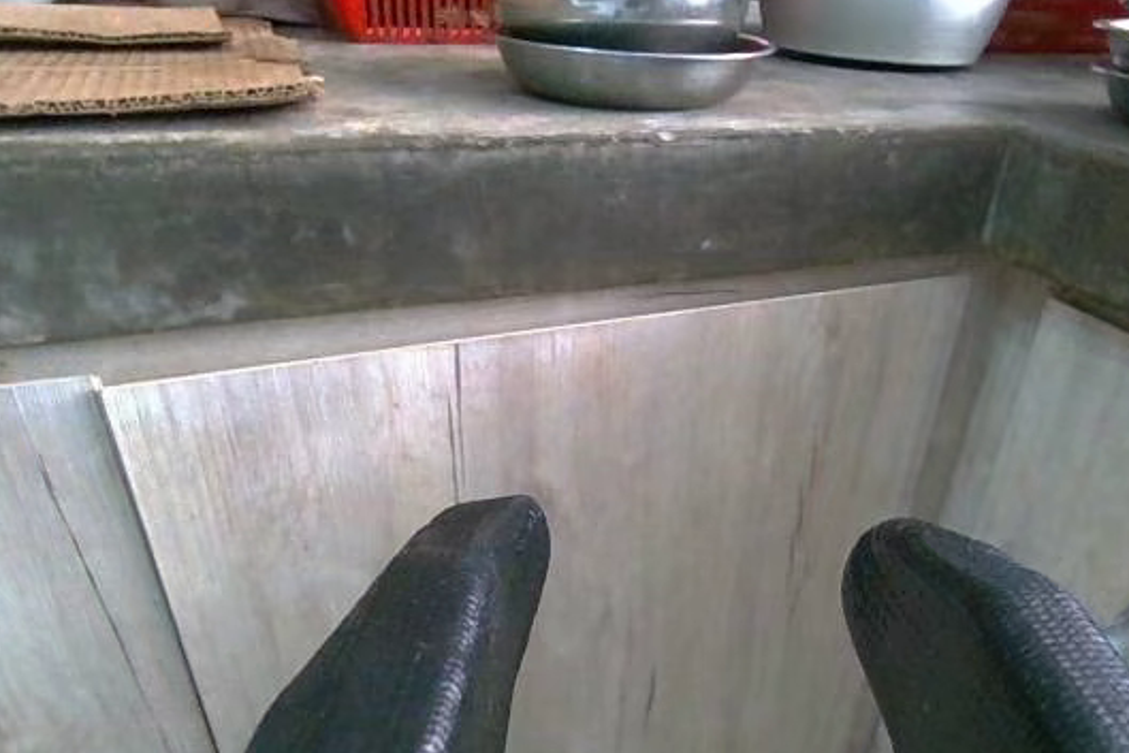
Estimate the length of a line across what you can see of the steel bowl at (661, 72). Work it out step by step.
Real size ≈ 12.5 cm
Endpoints: (511, 72), (750, 72)
Size in pixels = 750 − 511 = 239 px
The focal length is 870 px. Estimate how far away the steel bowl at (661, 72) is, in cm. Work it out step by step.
Depth = focal length × real size / size in pixels = 870 × 12.5 / 239 = 45.5 cm
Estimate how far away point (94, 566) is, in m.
0.406
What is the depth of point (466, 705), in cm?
6.4
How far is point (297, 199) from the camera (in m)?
0.357
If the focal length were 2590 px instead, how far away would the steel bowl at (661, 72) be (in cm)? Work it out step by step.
Depth = focal length × real size / size in pixels = 2590 × 12.5 / 239 = 135.5 cm
